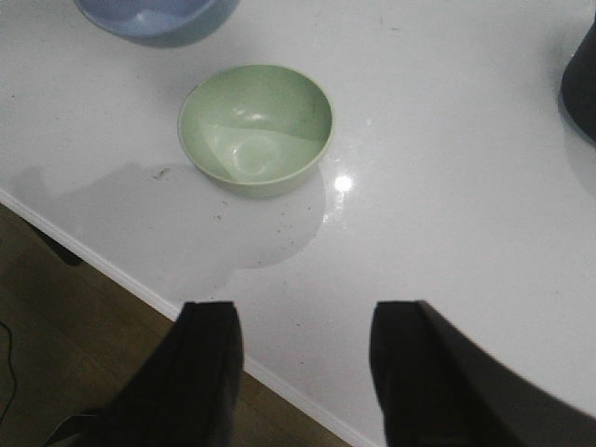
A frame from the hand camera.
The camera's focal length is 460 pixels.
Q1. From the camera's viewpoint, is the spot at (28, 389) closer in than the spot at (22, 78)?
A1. no

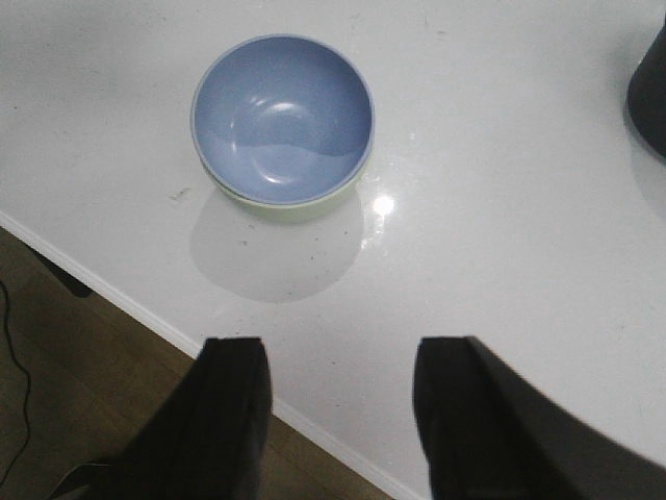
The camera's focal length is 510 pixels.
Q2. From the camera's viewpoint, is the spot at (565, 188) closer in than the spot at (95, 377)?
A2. yes

